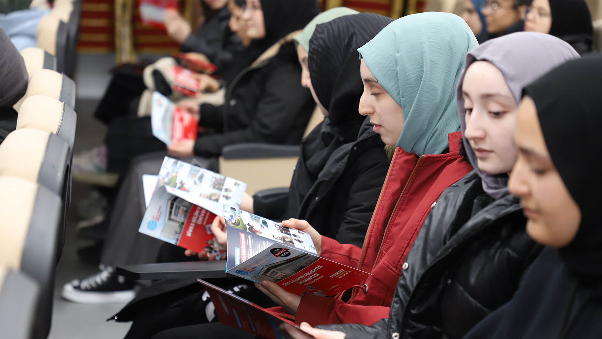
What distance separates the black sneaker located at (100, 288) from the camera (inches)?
~100.7 inches

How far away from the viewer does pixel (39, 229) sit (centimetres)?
~125.2 centimetres

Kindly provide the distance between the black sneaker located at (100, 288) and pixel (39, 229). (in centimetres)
~135.6 centimetres

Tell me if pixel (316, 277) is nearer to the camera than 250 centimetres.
yes

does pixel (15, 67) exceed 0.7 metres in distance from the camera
yes

